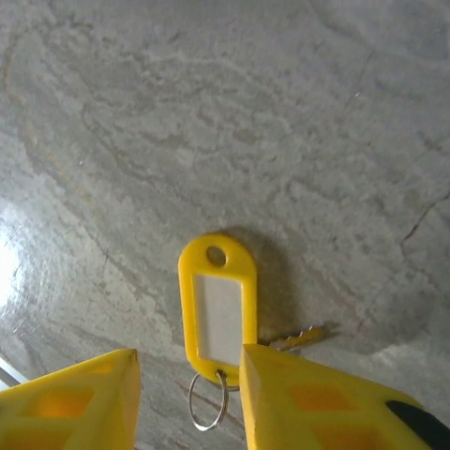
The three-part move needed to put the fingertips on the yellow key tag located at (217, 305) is 0.3 inches right, 0.3 inches up and 0.6 inches forward.
